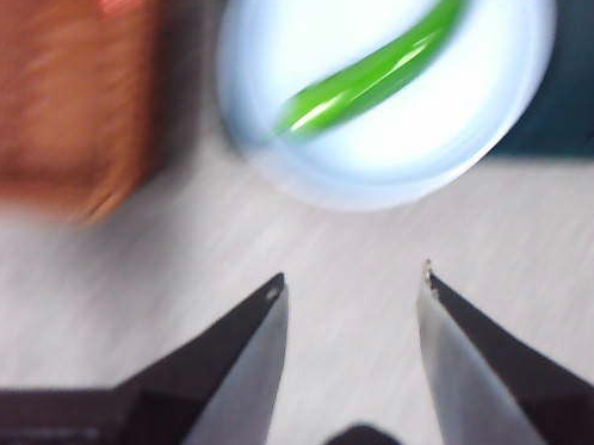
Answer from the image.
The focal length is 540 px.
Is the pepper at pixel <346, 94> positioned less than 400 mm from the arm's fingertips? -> yes
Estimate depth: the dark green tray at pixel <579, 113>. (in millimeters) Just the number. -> 300
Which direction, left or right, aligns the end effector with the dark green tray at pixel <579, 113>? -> right
